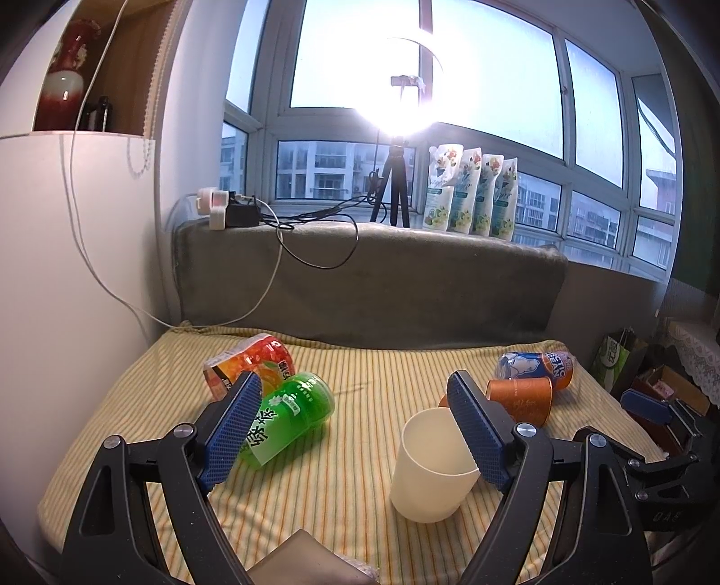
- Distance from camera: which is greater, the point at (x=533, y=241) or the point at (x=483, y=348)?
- The point at (x=533, y=241) is more distant.
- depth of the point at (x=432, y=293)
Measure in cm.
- Close to 50.7 centimeters.
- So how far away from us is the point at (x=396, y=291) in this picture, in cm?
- The point at (x=396, y=291) sits about 50.2 centimeters away.
